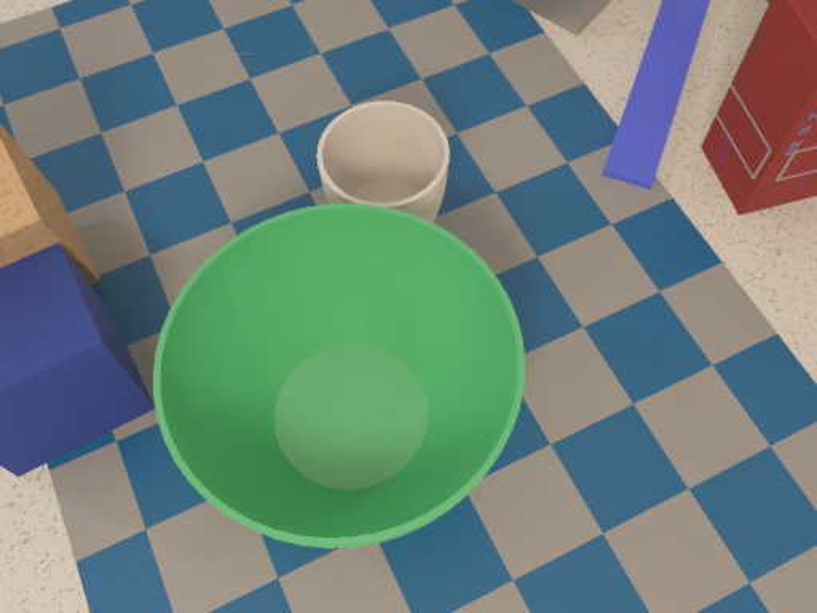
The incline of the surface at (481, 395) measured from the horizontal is 59°.
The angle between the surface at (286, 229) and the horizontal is 81°.
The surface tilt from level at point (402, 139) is 84°.
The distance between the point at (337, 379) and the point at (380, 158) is 11.3 cm.
